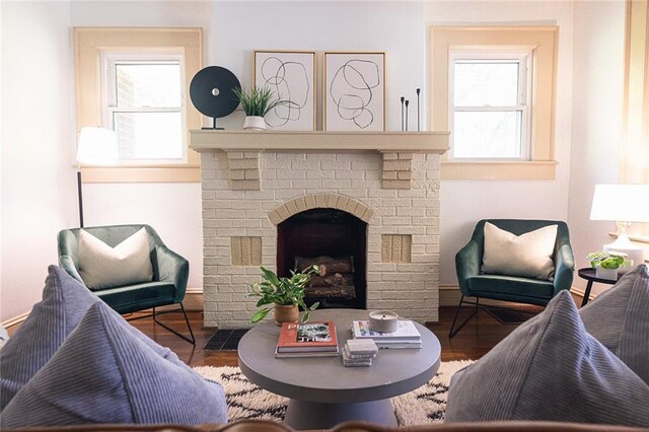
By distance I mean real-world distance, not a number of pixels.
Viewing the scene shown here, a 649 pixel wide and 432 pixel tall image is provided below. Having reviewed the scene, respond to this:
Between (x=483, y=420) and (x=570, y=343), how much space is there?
0.67 feet

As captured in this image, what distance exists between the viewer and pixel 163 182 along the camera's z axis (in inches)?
129

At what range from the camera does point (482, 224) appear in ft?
10.2

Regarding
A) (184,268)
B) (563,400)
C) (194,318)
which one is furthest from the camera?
(194,318)

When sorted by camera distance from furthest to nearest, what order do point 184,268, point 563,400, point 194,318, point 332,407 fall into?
1. point 194,318
2. point 184,268
3. point 332,407
4. point 563,400

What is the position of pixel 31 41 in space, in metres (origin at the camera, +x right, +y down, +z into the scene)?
(-2.26, -1.35, 2.83)

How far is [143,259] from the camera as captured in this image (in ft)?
8.99

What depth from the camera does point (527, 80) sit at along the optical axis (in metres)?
3.36

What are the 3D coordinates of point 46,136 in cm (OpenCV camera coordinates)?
(-224, -64, 295)

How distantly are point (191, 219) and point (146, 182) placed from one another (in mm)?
510

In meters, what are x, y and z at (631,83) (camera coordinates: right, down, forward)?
(2.27, -0.98, 2.71)

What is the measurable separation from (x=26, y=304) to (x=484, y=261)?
3.56 metres

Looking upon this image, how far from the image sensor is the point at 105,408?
0.53 meters

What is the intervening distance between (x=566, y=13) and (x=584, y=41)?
336 millimetres

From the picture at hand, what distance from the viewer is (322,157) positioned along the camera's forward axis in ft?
9.57

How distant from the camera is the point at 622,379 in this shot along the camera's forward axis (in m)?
0.57

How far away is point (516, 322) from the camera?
2912 mm

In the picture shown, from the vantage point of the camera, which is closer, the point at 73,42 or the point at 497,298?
the point at 497,298

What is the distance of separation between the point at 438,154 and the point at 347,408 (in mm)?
2116

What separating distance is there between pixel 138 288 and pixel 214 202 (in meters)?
0.83

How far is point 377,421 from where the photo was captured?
144 cm

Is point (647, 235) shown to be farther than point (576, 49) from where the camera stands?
No
